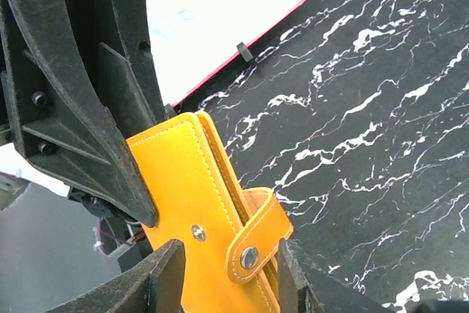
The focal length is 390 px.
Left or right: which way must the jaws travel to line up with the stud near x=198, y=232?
Left
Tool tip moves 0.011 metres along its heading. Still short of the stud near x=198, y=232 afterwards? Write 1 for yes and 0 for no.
1
